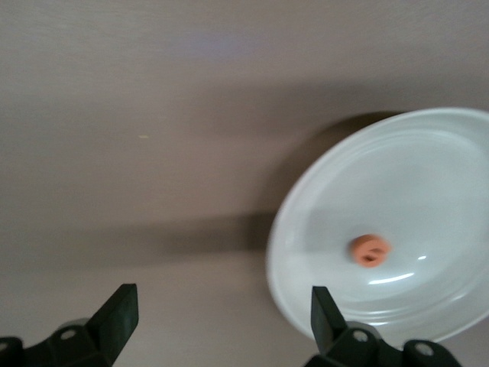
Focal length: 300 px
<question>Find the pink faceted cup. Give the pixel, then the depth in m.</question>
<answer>I can't tell, because I don't see any pink faceted cup.</answer>
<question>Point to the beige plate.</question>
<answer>(x=429, y=175)</answer>
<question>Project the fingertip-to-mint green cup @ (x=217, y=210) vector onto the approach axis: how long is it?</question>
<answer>I can't find the mint green cup in this picture.</answer>
